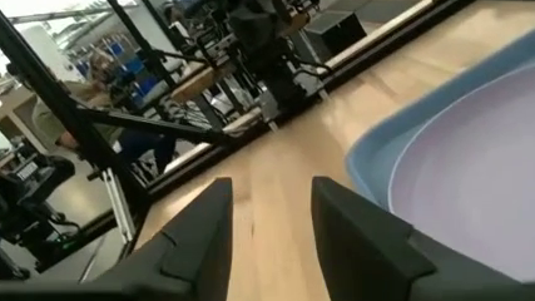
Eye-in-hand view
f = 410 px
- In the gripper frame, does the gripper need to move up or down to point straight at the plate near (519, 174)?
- Down.
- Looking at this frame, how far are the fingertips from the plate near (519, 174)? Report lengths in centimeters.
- 31.1cm.
